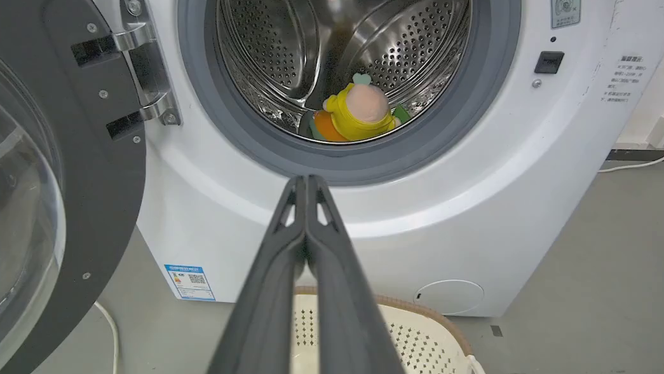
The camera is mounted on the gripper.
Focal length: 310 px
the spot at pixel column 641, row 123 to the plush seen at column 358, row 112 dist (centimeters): 94
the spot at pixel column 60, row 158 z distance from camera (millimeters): 253
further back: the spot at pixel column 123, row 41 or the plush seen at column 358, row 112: plush seen at column 358, row 112
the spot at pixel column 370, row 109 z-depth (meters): 0.51
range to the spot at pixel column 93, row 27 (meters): 0.24
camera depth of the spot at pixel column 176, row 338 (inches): 23
